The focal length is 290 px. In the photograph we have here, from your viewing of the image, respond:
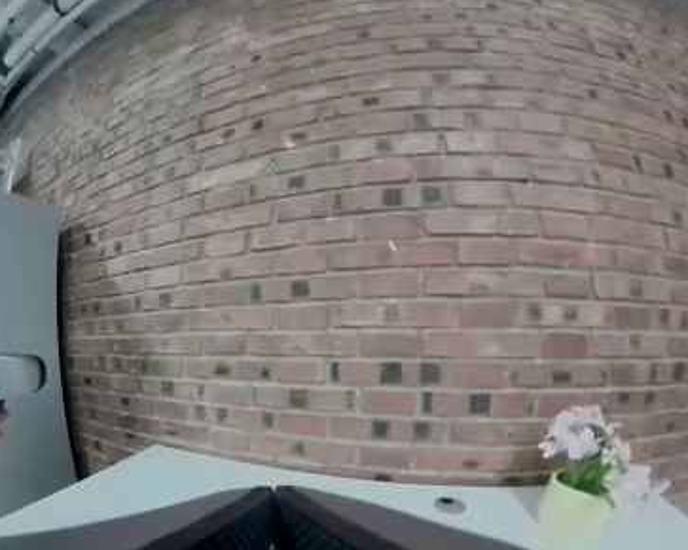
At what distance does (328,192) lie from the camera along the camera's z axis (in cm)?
61.8

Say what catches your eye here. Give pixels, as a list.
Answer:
- vase (582, 484)

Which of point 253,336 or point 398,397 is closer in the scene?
point 398,397

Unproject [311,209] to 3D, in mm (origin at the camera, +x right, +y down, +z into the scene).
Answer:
(-66, -140, 617)

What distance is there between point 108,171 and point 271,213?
63.2 centimetres

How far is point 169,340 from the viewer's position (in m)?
0.612

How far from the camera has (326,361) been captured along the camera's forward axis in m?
0.561

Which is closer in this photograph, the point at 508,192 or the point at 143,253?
the point at 508,192

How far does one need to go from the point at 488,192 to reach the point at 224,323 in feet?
2.051

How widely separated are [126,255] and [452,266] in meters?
0.827

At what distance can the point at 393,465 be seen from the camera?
0.507 m

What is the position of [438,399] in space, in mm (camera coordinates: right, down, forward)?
(194, 232, 523)

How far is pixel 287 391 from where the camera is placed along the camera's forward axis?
1.832 feet

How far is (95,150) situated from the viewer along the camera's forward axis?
0.765m

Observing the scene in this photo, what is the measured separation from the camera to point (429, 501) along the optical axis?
16.45 inches

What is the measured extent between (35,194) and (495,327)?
5.579 feet

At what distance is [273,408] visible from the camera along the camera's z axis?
0.555 metres
